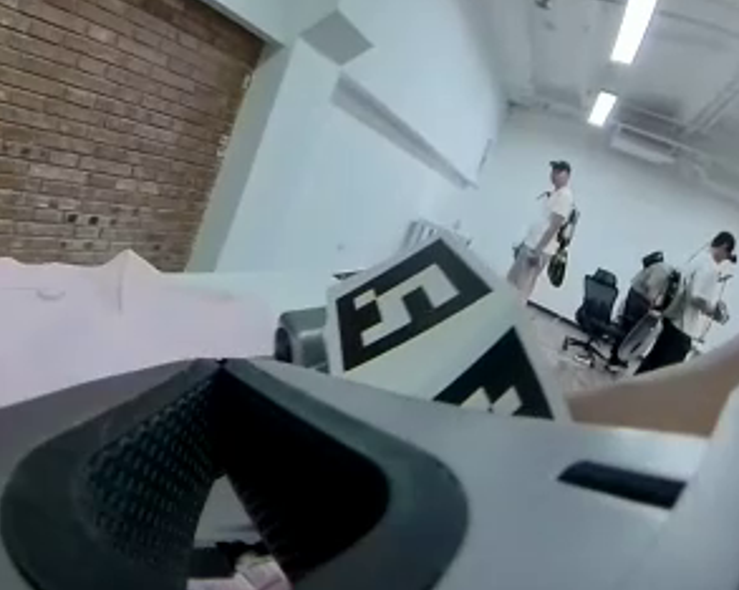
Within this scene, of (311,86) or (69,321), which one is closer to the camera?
(69,321)

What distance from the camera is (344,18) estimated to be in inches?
55.32

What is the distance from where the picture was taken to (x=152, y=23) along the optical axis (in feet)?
3.18

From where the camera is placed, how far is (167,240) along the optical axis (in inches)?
63.43

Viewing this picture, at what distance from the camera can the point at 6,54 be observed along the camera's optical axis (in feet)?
1.98

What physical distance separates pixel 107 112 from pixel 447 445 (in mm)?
1459

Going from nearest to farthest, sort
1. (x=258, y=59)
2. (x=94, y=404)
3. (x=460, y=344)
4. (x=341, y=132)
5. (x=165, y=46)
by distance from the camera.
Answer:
1. (x=94, y=404)
2. (x=460, y=344)
3. (x=165, y=46)
4. (x=258, y=59)
5. (x=341, y=132)

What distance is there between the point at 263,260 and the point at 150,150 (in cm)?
91.0

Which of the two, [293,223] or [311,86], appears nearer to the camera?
[311,86]

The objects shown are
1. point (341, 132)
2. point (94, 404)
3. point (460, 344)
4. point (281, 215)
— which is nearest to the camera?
point (94, 404)

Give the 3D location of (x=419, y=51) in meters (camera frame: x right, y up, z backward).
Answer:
(0.507, 1.797, -2.659)

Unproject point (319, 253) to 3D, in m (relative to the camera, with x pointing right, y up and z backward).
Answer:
(-0.383, 0.318, -3.034)

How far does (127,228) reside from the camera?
1.37 m

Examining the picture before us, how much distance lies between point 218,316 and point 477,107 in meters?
5.01

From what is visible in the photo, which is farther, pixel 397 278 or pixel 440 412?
pixel 397 278

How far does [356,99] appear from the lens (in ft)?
7.95

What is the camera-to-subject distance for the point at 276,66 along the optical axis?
4.845 feet

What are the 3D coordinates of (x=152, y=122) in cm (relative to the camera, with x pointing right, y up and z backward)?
(-81.7, 65.6, -120.5)

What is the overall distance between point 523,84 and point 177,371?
651.5 cm

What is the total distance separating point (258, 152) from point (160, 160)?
1.485 feet

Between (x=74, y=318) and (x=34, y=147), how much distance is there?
1.09m

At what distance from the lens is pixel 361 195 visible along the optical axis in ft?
10.48

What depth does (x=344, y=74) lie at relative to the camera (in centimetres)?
197.5
